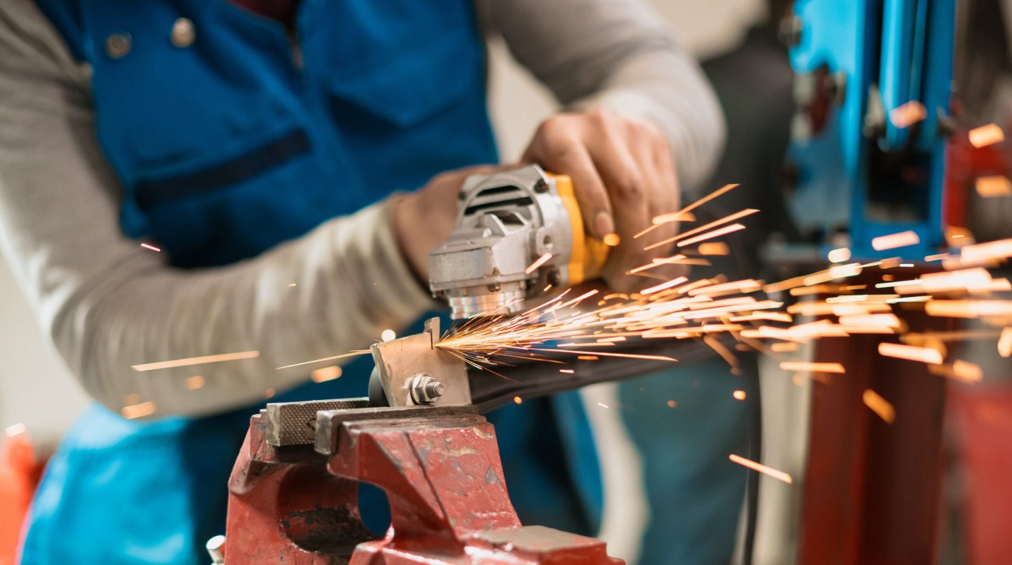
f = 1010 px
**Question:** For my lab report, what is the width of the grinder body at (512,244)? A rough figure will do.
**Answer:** about 92 mm

